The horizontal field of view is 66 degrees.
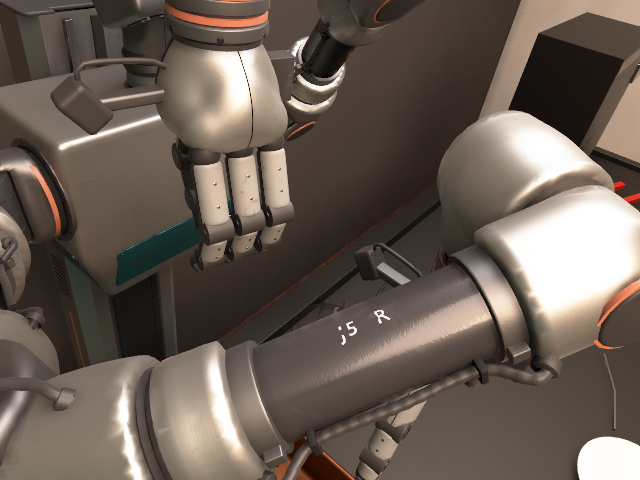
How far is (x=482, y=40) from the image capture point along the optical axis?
8.142 ft

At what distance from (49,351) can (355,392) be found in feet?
0.776

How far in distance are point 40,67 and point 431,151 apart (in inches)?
88.80

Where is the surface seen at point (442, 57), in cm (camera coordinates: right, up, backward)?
(54.8, 81.6, -219.5)

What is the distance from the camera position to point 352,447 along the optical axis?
76.4 centimetres

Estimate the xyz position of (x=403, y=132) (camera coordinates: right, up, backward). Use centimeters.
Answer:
(38.3, 49.4, -225.4)

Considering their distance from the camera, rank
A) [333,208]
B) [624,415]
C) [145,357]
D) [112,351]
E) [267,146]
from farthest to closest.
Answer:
[333,208], [112,351], [624,415], [267,146], [145,357]

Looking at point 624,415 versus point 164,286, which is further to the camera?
point 164,286

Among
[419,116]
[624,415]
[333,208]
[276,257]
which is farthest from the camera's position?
[419,116]

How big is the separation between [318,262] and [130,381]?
1.975 meters

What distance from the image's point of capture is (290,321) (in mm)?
916

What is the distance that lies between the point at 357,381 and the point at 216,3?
20.3 cm

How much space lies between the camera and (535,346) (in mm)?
221

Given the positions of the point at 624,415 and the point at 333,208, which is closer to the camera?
the point at 624,415

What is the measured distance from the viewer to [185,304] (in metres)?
1.551

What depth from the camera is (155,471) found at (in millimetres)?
210

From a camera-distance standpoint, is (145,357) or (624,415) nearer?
(145,357)

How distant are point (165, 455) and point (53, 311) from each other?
1.096 m

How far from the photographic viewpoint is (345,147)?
1885 millimetres

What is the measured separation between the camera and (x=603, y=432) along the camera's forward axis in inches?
33.40

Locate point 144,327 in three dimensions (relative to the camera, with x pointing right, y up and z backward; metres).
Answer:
(-0.389, -0.194, -1.087)

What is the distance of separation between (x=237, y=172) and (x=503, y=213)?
0.523 feet

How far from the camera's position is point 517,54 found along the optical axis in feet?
9.096
